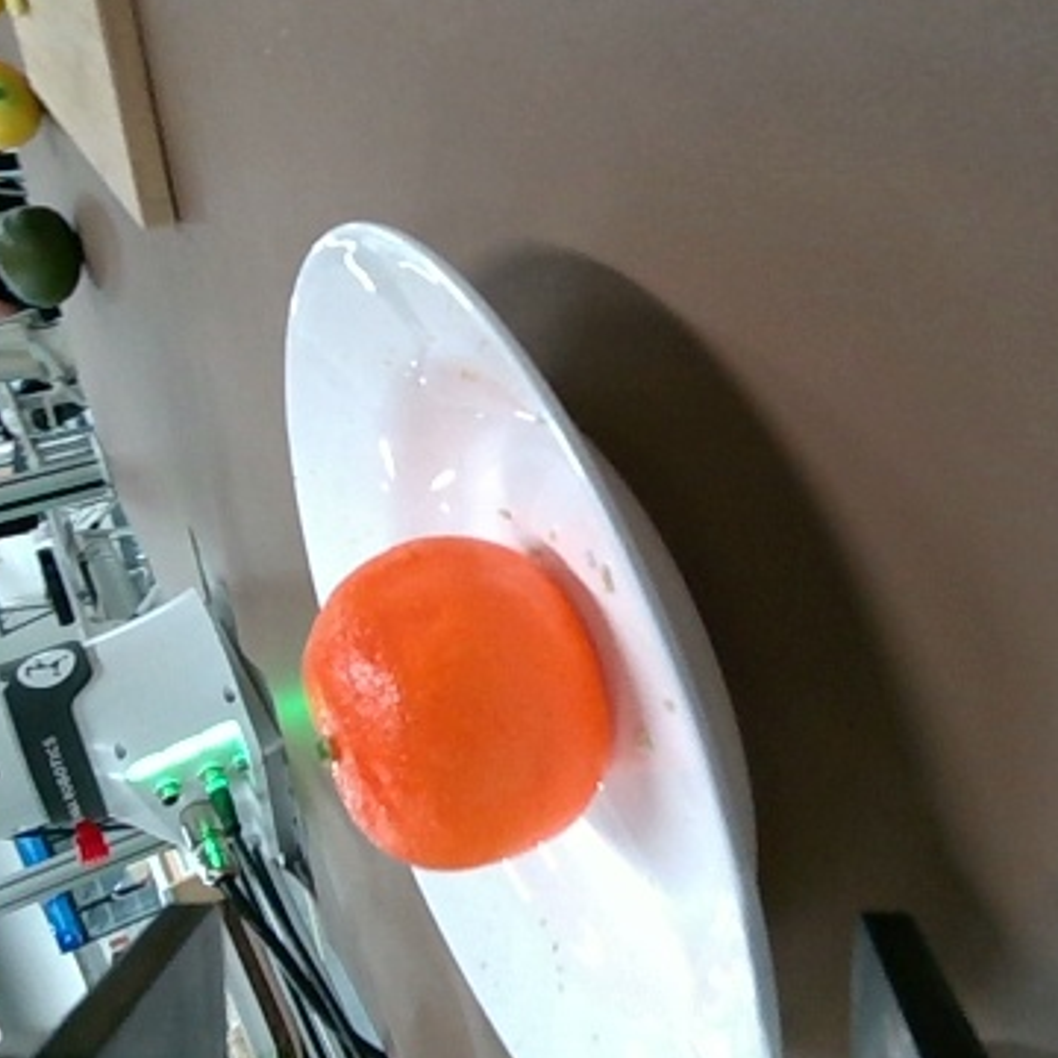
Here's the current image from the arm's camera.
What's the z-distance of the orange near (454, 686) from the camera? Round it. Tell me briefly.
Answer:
Roughly 22 centimetres from the viewpoint.
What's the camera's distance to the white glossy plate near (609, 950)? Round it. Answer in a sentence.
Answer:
It's about 27 centimetres away.
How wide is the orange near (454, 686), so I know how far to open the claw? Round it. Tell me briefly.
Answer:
6 centimetres, roughly.
